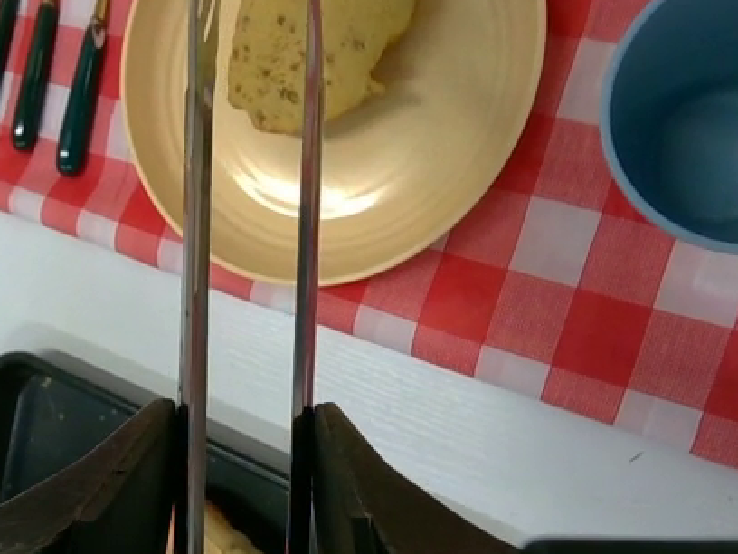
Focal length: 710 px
Measured along the approach axis, the fingertips are short of the red checked cloth at (547, 305) by 11.2 centimetres.
Measured against the claw, the red checked cloth at (547, 305) lies right.
The side offset from the fingertips to the beige plate at (436, 133) works out to 7.5 centimetres right.
From the fingertips, the distance to the blue cup at (726, 96) comes to 23.2 centimetres.
Measured along the approach axis, the fingertips are short of the beige plate at (436, 133) by 17.7 centimetres.
